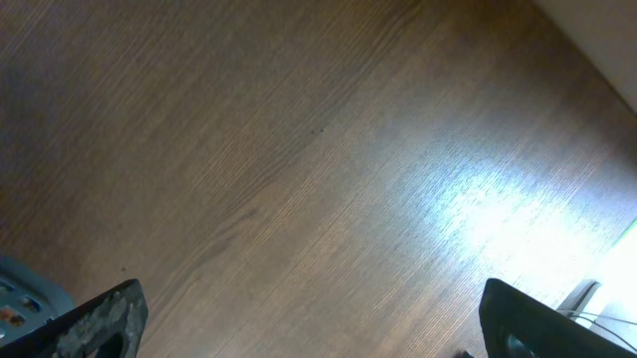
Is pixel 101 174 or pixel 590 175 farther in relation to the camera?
pixel 590 175

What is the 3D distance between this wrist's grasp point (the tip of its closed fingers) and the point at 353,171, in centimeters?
27.1

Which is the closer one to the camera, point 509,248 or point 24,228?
point 24,228

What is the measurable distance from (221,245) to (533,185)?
0.373 meters

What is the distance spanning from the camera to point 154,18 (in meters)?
0.318

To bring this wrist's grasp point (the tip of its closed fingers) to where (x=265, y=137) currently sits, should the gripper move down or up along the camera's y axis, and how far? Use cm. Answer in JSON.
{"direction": "up", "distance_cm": 7.8}

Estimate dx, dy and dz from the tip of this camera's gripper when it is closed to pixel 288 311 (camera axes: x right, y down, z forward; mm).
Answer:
(-31, 119, 276)

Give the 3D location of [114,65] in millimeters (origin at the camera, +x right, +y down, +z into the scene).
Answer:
(-200, -112, 319)

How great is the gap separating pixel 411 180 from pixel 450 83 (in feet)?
0.383

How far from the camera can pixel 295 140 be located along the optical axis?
34.8cm

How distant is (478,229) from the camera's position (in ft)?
1.261

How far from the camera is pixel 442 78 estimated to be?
1.172ft

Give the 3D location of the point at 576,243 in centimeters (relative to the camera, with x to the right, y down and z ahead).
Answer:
(32.8, 8.2, 40.2)

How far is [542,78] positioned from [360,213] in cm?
26.3

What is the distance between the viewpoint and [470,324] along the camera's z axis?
399 millimetres

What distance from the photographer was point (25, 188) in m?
0.324

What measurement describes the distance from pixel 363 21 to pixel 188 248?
0.307 meters

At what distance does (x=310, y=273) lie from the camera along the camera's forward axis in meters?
0.368

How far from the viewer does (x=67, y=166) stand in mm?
325

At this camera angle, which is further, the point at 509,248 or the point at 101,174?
the point at 509,248

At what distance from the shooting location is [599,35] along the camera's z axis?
34.4 centimetres

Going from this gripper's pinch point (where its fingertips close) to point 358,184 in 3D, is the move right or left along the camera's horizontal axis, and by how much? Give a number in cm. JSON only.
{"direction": "right", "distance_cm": 4.8}

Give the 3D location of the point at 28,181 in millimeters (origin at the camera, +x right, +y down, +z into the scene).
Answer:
(-290, 4, 323)

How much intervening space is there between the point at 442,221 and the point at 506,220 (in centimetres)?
8.1

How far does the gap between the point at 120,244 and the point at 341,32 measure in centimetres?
32.4
